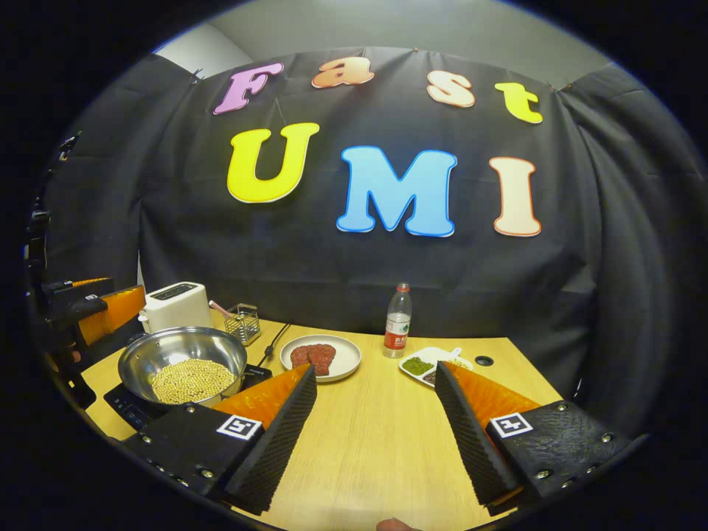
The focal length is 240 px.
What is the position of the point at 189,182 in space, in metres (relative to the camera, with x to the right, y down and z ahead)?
(-0.631, -0.358, 0.689)

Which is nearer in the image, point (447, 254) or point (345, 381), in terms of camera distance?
point (345, 381)

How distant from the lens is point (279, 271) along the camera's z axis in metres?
0.756

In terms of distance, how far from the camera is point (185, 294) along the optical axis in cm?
51.3

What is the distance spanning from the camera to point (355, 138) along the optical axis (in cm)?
65.7

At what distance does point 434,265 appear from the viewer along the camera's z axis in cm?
67.4

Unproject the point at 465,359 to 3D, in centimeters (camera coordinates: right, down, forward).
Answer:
(28.4, 27.6, 51.7)

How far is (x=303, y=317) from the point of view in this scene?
0.769 metres

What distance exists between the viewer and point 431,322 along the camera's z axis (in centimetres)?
69.6

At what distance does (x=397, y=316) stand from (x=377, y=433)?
323 mm

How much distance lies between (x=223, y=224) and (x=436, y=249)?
2.367 ft

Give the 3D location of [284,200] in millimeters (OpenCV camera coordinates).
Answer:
(-228, -239, 718)

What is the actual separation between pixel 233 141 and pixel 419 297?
2.966 ft

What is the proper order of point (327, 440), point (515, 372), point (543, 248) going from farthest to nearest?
point (543, 248), point (515, 372), point (327, 440)

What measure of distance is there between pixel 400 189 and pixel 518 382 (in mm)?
683

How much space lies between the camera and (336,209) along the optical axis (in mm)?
697

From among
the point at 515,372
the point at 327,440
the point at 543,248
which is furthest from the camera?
the point at 543,248

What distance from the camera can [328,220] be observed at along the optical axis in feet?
2.318

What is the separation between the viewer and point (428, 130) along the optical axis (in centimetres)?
61.5

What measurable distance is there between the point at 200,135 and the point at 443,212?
39.01 inches

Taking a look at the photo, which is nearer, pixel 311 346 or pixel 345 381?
pixel 345 381

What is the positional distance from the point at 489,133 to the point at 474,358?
804 millimetres
